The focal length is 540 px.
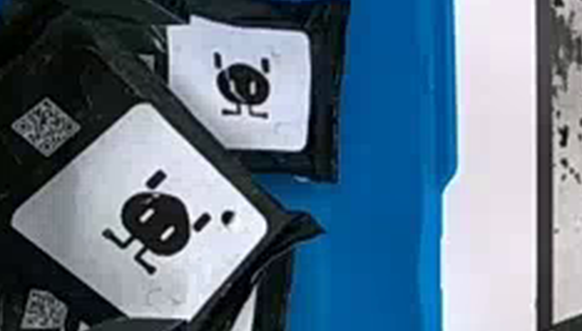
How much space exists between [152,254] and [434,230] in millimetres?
125

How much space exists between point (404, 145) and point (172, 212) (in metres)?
0.11

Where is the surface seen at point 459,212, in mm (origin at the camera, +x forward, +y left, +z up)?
(354, -114, -32)

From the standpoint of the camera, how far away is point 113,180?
198 mm

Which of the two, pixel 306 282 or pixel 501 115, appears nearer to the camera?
pixel 306 282

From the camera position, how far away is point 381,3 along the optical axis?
0.847 feet

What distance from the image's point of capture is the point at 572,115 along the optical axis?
5.682ft

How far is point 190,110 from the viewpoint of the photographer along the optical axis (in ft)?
0.78

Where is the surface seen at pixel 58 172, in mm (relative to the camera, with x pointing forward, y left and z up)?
(195, 76, -3)

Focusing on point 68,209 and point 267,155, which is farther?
point 267,155

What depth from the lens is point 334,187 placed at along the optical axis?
28.5cm

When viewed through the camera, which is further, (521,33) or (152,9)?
(521,33)

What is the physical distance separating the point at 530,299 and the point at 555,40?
5.062ft

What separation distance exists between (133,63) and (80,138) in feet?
0.11

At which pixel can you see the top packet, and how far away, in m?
(147, 205), 0.200 m

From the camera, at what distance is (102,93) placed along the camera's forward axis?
20.0 cm

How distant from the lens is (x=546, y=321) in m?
1.65

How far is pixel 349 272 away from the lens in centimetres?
27.7
